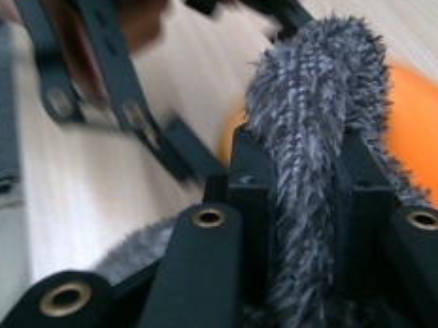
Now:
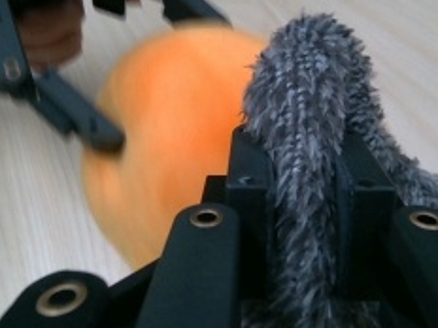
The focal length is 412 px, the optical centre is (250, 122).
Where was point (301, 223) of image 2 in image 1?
moved
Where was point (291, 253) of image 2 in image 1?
moved
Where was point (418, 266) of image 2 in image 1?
on the gripper
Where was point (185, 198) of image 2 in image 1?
hidden
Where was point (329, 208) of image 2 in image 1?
on the gripper
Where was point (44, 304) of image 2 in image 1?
on the gripper
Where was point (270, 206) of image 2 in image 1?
on the gripper
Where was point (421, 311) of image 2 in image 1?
on the gripper
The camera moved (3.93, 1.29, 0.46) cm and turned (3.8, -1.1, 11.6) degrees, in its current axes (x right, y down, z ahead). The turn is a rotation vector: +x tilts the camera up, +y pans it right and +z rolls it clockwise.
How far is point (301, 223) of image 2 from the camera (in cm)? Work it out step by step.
Match in image 1: it moved, so can't triangulate
Estimated depth ≈ 7.6 cm
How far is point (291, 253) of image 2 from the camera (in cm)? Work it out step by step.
Match in image 1: it moved, so can't triangulate
Estimated depth ≈ 7.5 cm
